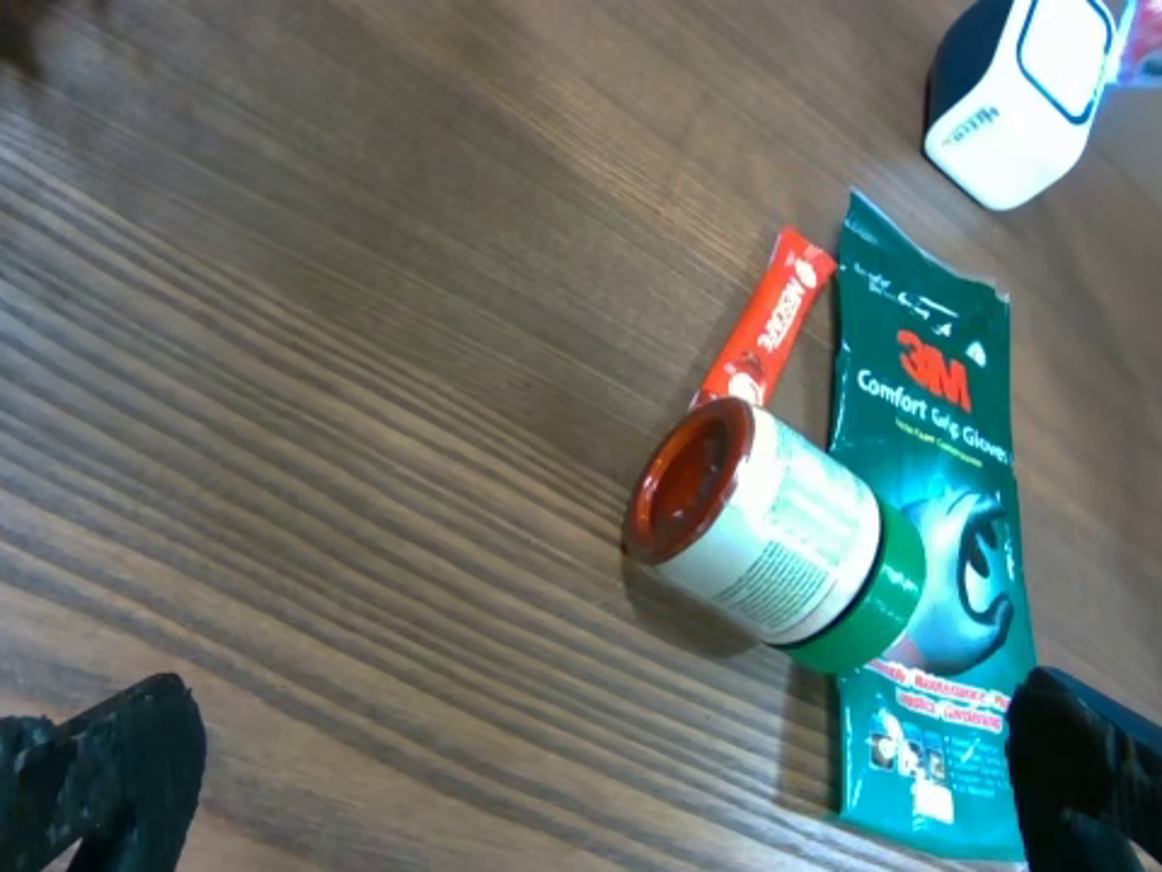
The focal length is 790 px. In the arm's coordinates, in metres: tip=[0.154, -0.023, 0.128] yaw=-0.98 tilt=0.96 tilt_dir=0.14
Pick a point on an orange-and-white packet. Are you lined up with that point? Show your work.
Orange-and-white packet: pixel (749, 364)
Where the gripper would land, going straight down: (324, 728)
Error right in the image ≈ 0.151 m
Error up in the image ≈ 0.146 m
Image right, in the arm's axes = (cos(yaw), sin(yaw)) = (cos(-0.98), sin(-0.98)) = (0.557, -0.830)
Image up, in the arm's axes = (-sin(yaw), cos(yaw)) = (0.830, 0.557)
Move = error right × image right + error up × image up = 0.151 × (0.557, -0.830) + 0.146 × (0.830, 0.557) = (0.205, -0.044) m
Goal = tip + move = (0.154, -0.023) + (0.205, -0.044) = (0.359, -0.067) m
Length of the move = √(0.205² + (-0.044)²) = 0.210 m
Lined up (within 0.02 m)? 0.210 ≥ 0.02, so no
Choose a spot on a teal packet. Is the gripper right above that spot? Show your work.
Teal packet: pixel (923, 366)
Where the gripper would land, going straight down: (324, 728)
Error right in the image ≈ 0.262 m
Error up in the image ≈ 0.173 m
Image right, in the arm's axes = (cos(yaw), sin(yaw)) = (cos(-0.98), sin(-0.98)) = (0.557, -0.830)
Image up, in the arm's axes = (-sin(yaw), cos(yaw)) = (0.830, 0.557)
Move = error right × image right + error up × image up = 0.262 × (0.557, -0.830) + 0.173 × (0.830, 0.557) = (0.290, -0.121) m
Goal = tip + move = (0.154, -0.023) + (0.290, -0.121) = (0.444, -0.144) m
Length of the move = √(0.290² + (-0.121)²) = 0.314 m
Lined up (within 0.02 m)? 0.314 ≥ 0.02, so no
